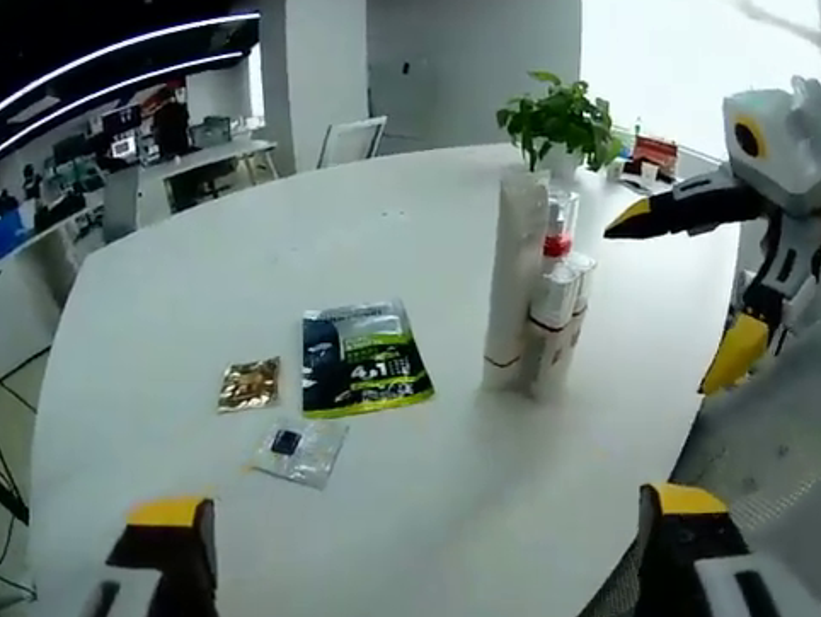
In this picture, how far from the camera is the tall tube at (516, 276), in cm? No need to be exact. 25 cm
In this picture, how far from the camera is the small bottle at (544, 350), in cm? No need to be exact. 27 cm
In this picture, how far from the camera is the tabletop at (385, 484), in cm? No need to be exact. 24 cm
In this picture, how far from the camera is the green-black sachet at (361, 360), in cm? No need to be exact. 35 cm
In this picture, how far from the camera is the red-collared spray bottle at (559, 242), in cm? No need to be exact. 27 cm
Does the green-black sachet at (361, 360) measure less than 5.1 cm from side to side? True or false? false
